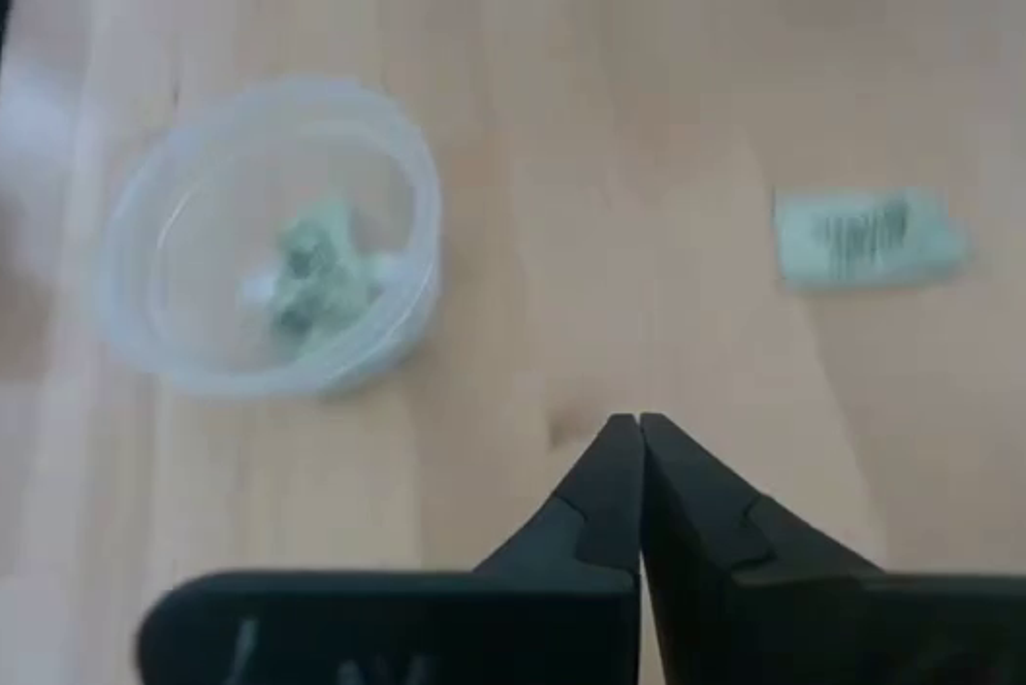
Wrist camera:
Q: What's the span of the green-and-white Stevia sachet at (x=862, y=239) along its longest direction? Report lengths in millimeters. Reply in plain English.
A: In the real world, the longest dimension of the green-and-white Stevia sachet at (x=862, y=239) is about 65 millimeters.
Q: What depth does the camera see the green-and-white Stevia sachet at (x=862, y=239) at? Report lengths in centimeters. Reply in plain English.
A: From where the picture was taken, the green-and-white Stevia sachet at (x=862, y=239) is about 22.1 centimeters away.
